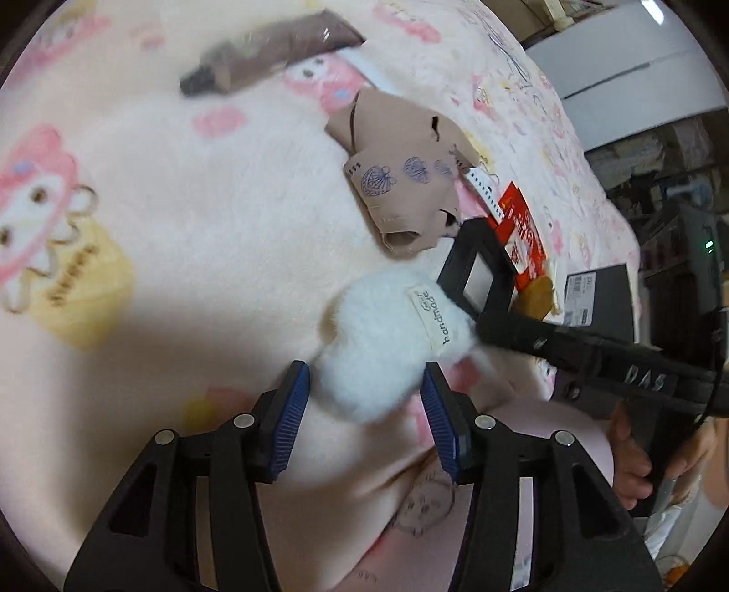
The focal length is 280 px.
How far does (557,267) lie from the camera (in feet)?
0.999

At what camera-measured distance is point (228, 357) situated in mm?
99

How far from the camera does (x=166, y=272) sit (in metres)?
0.089

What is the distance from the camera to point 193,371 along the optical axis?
0.298 feet

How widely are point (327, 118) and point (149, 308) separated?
0.441ft

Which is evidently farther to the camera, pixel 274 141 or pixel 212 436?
pixel 274 141

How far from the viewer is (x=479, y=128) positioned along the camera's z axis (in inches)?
9.27

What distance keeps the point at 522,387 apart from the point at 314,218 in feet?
0.718

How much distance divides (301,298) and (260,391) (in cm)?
4.3

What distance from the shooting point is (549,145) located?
0.435 m

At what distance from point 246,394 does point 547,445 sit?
0.110 meters

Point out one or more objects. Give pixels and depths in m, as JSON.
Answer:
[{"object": "blanket", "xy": [181, 205], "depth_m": 0.094}, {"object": "black container box", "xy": [597, 295], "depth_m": 0.278}, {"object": "white fluffy pouch", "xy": [386, 349], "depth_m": 0.111}]

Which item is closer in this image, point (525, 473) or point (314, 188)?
point (525, 473)

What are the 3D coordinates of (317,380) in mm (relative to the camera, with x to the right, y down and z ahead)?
(-18, 33, 110)

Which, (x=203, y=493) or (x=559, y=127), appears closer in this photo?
(x=203, y=493)

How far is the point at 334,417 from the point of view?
11.6 cm

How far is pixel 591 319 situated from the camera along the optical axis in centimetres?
26.4

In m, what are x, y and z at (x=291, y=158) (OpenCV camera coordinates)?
(-0.034, -0.069, 0.123)
